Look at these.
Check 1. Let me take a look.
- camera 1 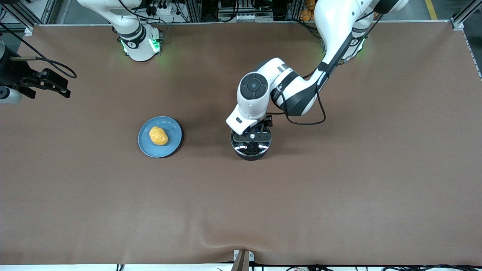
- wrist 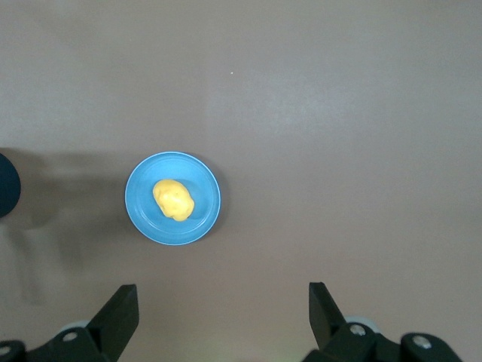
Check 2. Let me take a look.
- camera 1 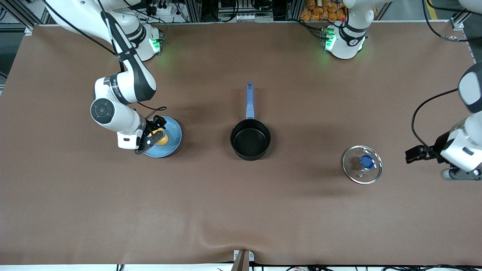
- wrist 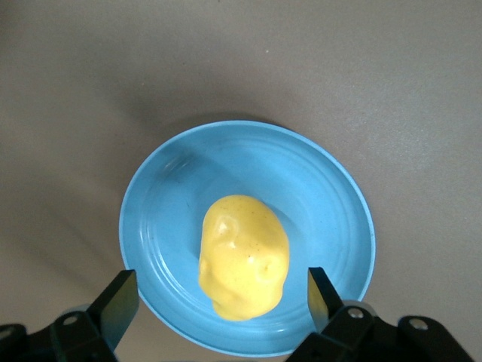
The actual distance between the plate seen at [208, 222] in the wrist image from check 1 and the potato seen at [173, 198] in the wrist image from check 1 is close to 3.7 inches.
